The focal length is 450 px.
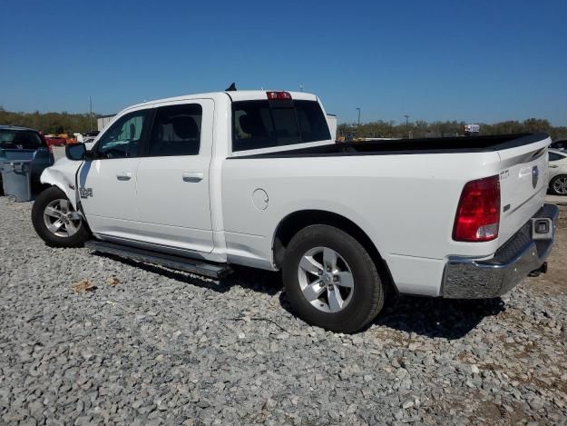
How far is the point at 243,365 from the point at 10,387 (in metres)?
1.51

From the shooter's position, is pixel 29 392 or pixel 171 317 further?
pixel 171 317

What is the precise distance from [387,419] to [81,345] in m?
2.32

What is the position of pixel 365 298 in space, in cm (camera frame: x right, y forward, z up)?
(60, 331, -63)

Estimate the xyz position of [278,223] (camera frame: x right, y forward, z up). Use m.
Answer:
(-0.05, 3.72, -0.09)

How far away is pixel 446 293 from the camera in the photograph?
2972mm

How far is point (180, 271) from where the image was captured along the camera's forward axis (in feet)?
17.0

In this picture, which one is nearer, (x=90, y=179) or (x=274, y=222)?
(x=274, y=222)

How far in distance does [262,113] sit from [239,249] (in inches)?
56.1

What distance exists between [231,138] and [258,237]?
966 mm

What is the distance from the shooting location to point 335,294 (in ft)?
11.6

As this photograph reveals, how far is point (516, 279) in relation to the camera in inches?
119

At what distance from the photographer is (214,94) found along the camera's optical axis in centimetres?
428

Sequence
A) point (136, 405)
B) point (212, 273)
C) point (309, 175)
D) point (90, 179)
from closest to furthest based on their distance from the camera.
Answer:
point (136, 405) → point (309, 175) → point (212, 273) → point (90, 179)

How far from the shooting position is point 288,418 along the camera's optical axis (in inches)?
103

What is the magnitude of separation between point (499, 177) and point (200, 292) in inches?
116

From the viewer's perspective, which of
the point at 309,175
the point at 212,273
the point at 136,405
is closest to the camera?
the point at 136,405

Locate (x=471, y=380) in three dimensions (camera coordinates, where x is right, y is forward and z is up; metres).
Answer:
(1.23, 2.94, -1.10)

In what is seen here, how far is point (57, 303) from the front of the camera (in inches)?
167

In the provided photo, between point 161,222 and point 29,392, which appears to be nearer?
point 29,392

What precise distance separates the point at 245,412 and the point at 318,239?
1374mm

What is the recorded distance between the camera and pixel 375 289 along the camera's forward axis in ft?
10.8

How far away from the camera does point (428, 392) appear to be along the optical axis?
282cm
